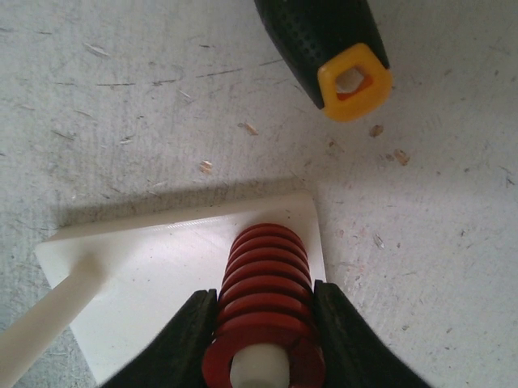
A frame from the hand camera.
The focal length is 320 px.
Question: Can you confirm the screwdriver lies to the right of the end effector?
Answer: Yes

Question: Please give the horizontal and the vertical move that line up the jaws with the large spring. Use centimetres.
Answer: The offset is 0.2 centimetres to the right and 1.2 centimetres up.

Question: How far would my fingertips travel in a straight line to get to the white peg (centimetres)?
Answer: That's about 2.9 centimetres.

Question: Which way, up or down in its own camera frame, should the end effector shift to point directly at the screwdriver?
Answer: Up in the wrist-cam view.

